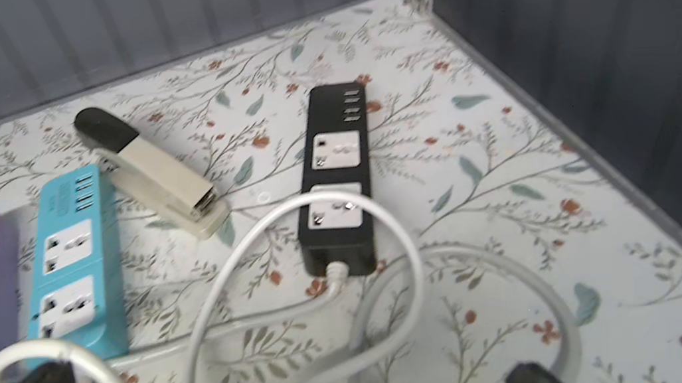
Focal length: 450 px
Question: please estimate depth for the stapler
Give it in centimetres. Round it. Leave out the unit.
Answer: 34

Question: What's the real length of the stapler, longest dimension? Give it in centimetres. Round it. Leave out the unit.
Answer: 15

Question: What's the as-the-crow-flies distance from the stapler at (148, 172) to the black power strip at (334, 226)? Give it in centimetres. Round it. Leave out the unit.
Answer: 15

